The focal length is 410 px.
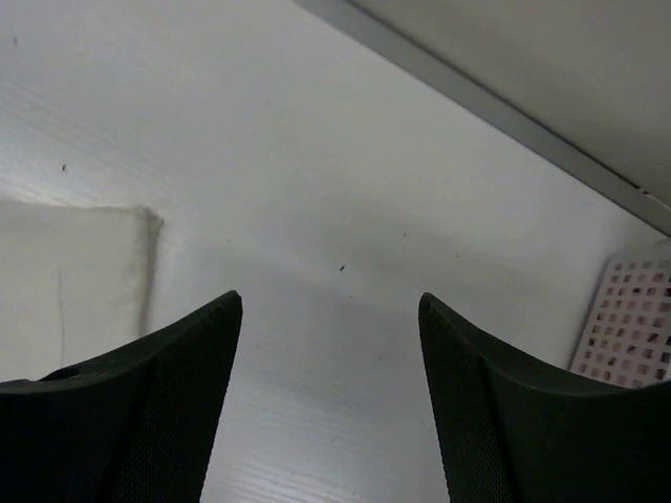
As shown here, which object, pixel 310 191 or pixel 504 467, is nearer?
pixel 504 467

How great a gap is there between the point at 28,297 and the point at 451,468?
0.232 meters

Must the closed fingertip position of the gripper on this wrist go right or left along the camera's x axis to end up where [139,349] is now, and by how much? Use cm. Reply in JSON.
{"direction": "left", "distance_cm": 4.0}

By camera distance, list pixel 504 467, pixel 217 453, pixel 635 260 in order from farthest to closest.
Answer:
pixel 635 260
pixel 217 453
pixel 504 467

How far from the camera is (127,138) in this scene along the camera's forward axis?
0.233 metres

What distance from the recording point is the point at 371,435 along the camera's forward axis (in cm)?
28.1

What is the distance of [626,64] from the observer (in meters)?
0.239

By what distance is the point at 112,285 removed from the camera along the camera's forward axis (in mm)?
232

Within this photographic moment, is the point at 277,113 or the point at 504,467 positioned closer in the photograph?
the point at 504,467

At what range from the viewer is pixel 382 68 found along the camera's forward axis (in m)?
0.277

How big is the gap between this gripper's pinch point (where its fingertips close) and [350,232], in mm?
128

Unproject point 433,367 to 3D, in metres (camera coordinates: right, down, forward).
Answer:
(0.026, 0.035, 0.122)

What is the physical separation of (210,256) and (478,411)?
20.0 cm

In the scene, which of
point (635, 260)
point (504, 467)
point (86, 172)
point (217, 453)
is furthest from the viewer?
point (635, 260)

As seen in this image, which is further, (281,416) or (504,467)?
(281,416)

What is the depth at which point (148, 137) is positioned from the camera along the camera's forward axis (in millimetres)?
236

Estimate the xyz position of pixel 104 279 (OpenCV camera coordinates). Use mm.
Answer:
(-136, 17, 231)

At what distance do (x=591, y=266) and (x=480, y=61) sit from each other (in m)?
0.187

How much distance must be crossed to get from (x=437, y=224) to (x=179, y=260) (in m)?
0.172

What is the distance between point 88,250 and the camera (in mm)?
228

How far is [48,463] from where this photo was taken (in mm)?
57

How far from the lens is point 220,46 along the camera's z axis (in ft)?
0.810

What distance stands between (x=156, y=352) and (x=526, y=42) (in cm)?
27.2

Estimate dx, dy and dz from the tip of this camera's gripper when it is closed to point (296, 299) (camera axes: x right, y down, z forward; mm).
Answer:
(-25, 13, 114)

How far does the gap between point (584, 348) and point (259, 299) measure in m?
0.253

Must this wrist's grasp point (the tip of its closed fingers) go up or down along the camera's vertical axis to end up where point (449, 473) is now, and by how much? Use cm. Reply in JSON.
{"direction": "down", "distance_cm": 3.9}

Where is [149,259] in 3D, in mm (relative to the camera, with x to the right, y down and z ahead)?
(-113, 6, 238)
